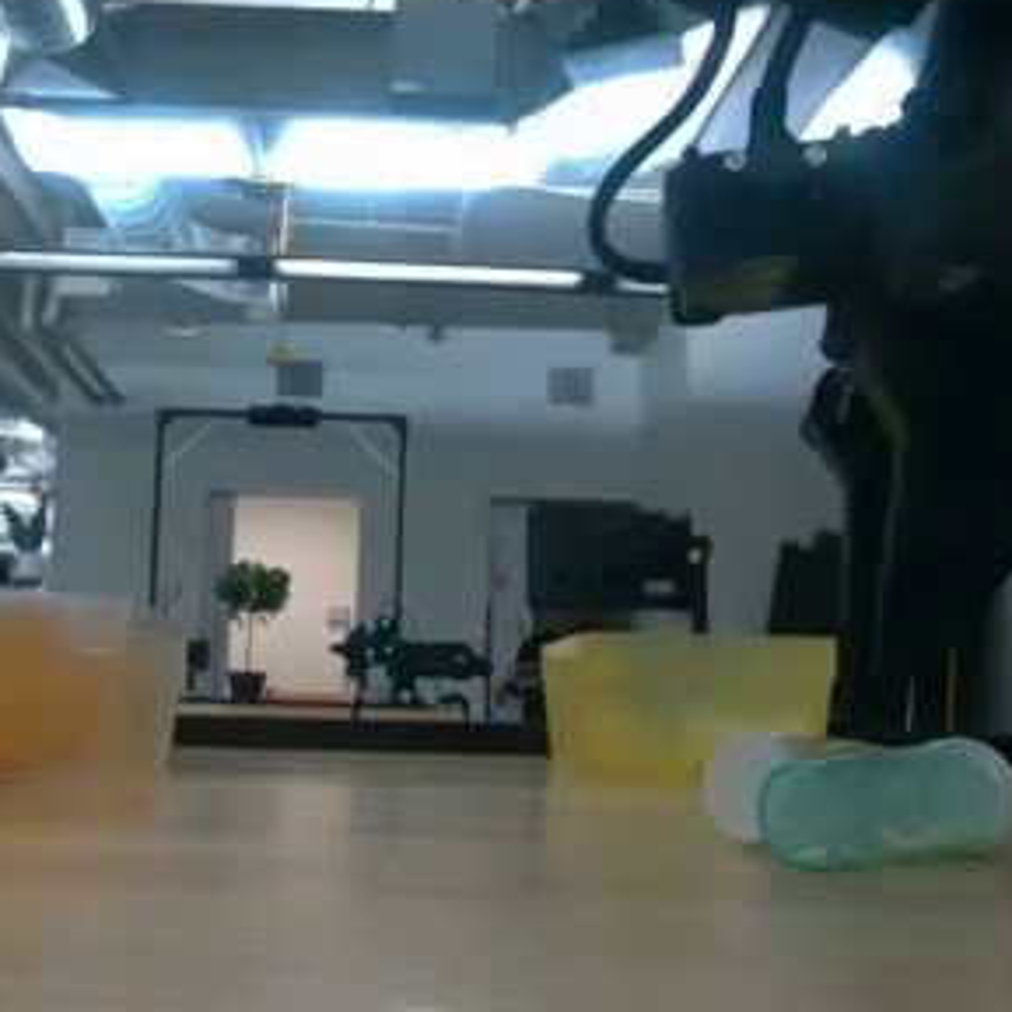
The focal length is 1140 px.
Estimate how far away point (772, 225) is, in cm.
28.9
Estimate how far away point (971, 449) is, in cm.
26.2
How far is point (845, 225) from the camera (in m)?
0.282
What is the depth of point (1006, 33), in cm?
27.8
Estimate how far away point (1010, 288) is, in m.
0.248
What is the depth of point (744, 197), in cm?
27.0
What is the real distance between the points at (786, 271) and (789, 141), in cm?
4.1
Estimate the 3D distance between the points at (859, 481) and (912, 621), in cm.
6.8
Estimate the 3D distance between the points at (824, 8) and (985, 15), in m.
0.038
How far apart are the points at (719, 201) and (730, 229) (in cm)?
1.1
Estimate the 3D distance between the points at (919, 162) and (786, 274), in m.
0.041
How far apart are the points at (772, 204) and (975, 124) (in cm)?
5.5
